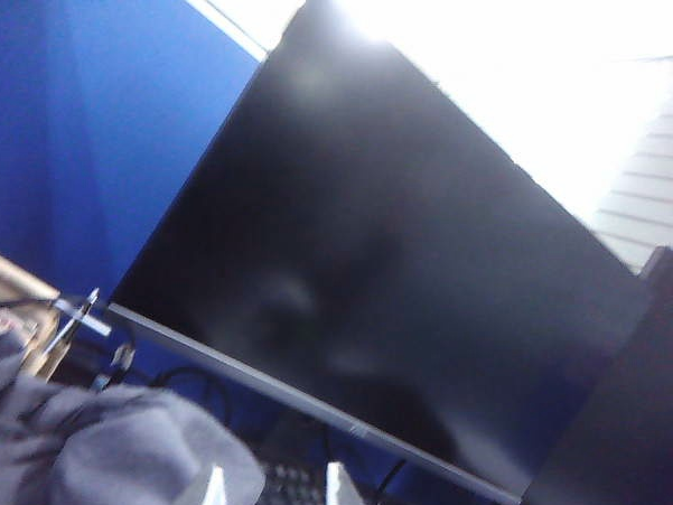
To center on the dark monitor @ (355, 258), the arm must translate right.
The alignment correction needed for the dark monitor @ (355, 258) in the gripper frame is 3.8 cm to the right and 16.5 cm down.
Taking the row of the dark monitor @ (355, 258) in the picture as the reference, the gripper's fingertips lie below it.
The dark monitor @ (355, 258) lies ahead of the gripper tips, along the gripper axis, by 40.4 cm.
